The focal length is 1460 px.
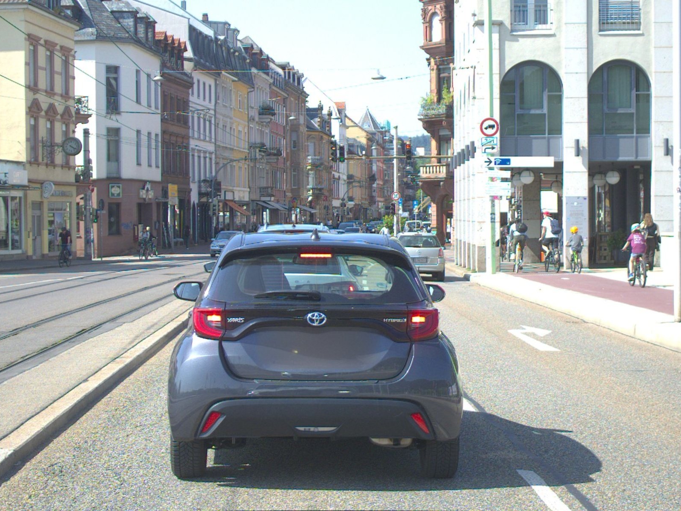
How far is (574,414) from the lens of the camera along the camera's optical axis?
40.4 ft

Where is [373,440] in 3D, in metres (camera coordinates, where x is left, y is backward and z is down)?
(-0.19, -8.31, 1.05)

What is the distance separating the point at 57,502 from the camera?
320 inches

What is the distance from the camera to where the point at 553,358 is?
1754cm

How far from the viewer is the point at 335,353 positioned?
843 centimetres

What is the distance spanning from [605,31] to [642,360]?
31.2m

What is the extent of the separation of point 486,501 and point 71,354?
9.36 meters

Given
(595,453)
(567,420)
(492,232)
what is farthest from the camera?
(492,232)

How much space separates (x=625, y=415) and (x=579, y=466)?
267 centimetres

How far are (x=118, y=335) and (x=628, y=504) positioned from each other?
39.8ft

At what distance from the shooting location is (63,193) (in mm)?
71059

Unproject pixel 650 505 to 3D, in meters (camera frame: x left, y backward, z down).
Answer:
(-1.74, -8.21, 1.39)

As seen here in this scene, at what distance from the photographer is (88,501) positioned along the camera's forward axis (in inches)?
323

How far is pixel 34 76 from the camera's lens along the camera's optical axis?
226ft

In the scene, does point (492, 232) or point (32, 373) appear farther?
point (492, 232)

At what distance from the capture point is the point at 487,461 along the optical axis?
9687 millimetres

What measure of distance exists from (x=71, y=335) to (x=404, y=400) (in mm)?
12209

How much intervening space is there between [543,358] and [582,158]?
3050cm

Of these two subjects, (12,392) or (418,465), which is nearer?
(418,465)

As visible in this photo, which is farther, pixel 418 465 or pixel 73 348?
pixel 73 348

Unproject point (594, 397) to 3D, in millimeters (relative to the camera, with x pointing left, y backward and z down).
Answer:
(-2351, -13513, 1302)

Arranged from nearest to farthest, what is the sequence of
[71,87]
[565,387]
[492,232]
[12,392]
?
[12,392]
[565,387]
[492,232]
[71,87]

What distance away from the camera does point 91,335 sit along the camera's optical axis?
20164mm
